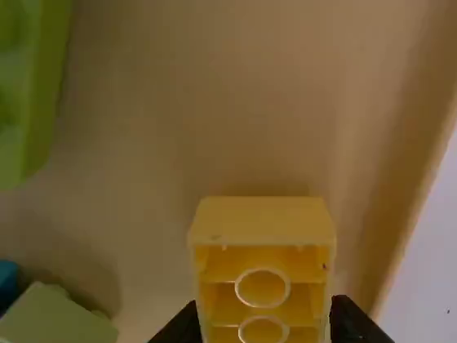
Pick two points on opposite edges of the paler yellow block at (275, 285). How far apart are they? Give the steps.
Real size ≈ 2.9 cm
Edge pixels: (197, 285), (327, 285)
Size in pixels = 327 - 197 = 130 px
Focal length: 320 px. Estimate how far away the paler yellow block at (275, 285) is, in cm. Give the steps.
Distance from the camera = focal length × real size / size in pixels = 320 × 2.9 / 130 = 7.1 cm
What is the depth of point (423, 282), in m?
0.108
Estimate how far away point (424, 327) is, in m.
0.119
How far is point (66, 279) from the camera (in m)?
0.105
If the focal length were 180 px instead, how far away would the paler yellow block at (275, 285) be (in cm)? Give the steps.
Distance from the camera = focal length × real size / size in pixels = 180 × 2.9 / 130 = 4.0 cm
